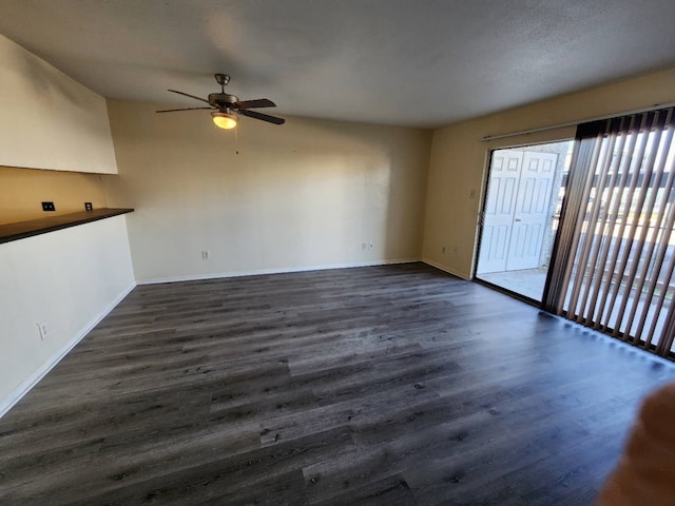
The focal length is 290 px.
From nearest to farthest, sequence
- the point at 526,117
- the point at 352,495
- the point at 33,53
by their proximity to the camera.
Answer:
1. the point at 352,495
2. the point at 33,53
3. the point at 526,117

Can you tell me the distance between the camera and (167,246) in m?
4.13

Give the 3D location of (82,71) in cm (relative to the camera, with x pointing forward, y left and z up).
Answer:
(270, 238, 170)

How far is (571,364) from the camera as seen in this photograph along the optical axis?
8.02ft

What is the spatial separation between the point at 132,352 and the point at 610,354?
4.22 m

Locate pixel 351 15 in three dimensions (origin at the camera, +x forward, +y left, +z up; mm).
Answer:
(1748, -86, 1441)

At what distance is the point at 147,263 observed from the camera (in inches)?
161

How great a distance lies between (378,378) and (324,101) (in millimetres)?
3171

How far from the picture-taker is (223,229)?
435cm

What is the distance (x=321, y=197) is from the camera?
15.6 ft

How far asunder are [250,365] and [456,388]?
1.61 metres

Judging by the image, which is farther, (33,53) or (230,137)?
(230,137)

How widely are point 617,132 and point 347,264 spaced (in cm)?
372

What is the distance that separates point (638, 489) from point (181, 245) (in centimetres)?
466

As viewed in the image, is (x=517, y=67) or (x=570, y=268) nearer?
(x=517, y=67)

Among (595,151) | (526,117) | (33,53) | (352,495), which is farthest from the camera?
(526,117)

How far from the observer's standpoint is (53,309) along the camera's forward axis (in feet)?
7.64

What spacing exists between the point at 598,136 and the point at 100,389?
482 cm

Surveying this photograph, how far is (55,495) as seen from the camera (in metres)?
1.36

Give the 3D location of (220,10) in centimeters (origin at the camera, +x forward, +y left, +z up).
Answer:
(174, 70, 147)

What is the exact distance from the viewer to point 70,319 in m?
2.55

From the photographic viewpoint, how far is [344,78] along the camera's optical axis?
2.77 m
